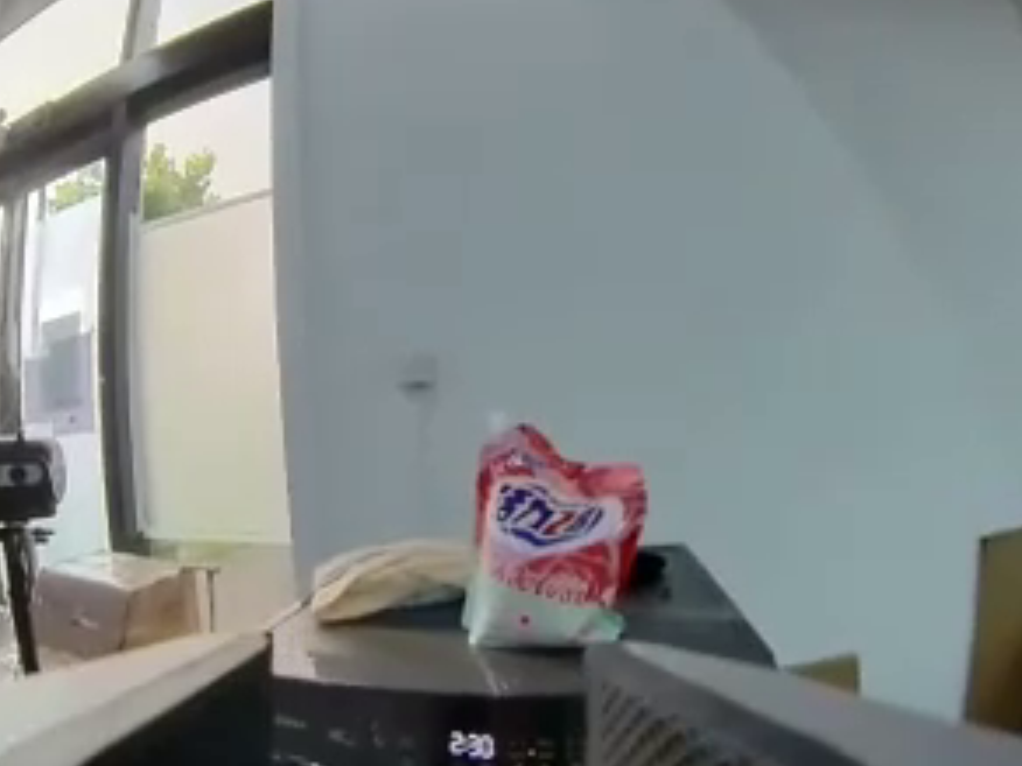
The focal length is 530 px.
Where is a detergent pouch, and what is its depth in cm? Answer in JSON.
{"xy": [558, 526], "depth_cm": 60.2}
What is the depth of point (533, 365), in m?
1.254
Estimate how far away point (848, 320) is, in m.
1.093
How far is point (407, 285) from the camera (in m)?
1.328
